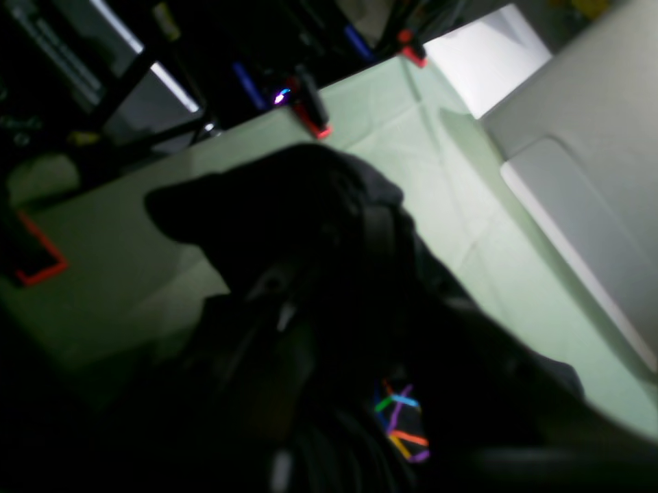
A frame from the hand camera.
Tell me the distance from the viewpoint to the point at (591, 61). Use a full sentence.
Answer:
The point at (591, 61) appears at a camera distance of 57.9 centimeters.
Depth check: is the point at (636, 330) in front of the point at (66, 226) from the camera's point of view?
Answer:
No
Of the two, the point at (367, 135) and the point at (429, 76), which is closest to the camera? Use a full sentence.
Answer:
Of the two, the point at (367, 135) and the point at (429, 76), the one nearest the camera is the point at (367, 135).
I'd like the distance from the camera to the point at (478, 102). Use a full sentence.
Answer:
Looking through the camera, the point at (478, 102) is about 79.8 centimeters away.
